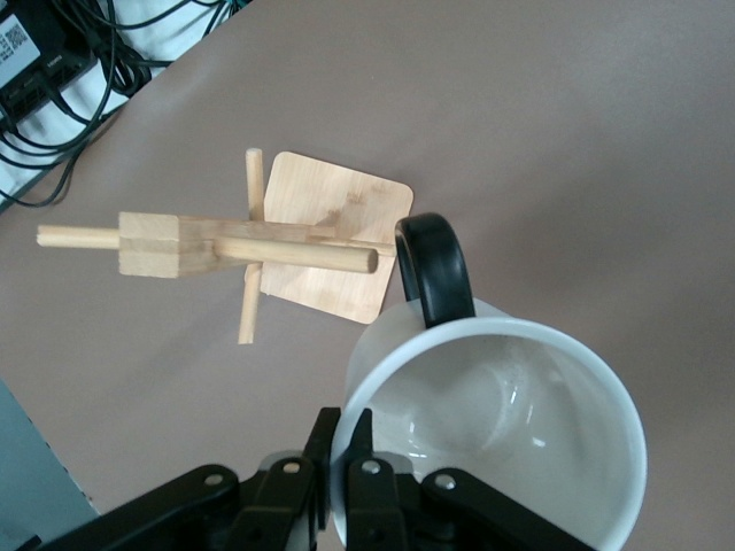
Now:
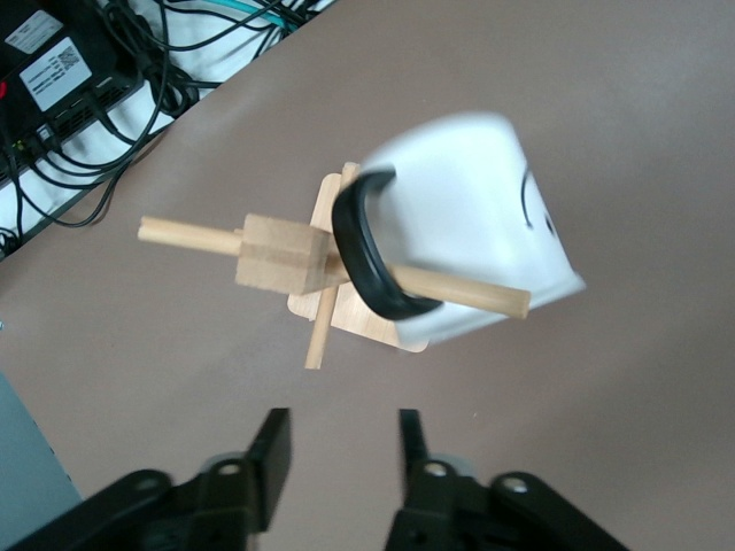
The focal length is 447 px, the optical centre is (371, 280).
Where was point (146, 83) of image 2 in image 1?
[98, 61]
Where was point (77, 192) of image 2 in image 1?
[38, 172]
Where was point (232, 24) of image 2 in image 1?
[181, 0]
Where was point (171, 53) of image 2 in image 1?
[121, 31]
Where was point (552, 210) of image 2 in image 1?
[497, 185]
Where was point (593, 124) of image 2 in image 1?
[536, 99]
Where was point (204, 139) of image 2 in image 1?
[159, 118]
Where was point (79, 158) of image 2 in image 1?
[37, 139]
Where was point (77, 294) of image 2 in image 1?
[44, 272]
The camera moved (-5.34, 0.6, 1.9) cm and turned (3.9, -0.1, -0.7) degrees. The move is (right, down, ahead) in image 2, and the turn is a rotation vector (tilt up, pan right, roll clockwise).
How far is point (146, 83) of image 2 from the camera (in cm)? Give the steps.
Same point in image 1: (98, 61)
Lens distortion: small
Corrected for the turn = (98, 61) rotated by (-3.9, 0.1, 0.7) degrees = (110, 95)
Shift in x = 110 − 146 = -36 px
Pixels from centre = 110 − 371 = -261 px
Depth = (focal length × move right − pixels from centre × move ahead) ÷ shift = (447 × (-5.34) − (-261) × 1.9) ÷ (-36) = (-2386.98 − (-495.9)) ÷ (-36) = -1891.08 ÷ (-36) = 52.5 cm
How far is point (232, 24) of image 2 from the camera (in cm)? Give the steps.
Same point in image 1: (181, 0)
Lens distortion: small
Corrected for the turn = (181, 0) rotated by (-3.9, 0.1, 0.7) degrees = (192, 39)
Shift in x = 192 − 232 = -40 px
Pixels from centre = 192 − 371 = -179 px
Depth = (focal length × move right − pixels from centre × move ahead) ÷ shift = (447 × (-5.34) − (-179) × 1.9) ÷ (-40) = (-2386.98 − (-340.1)) ÷ (-40) = -2046.88 ÷ (-40) = 51.2 cm
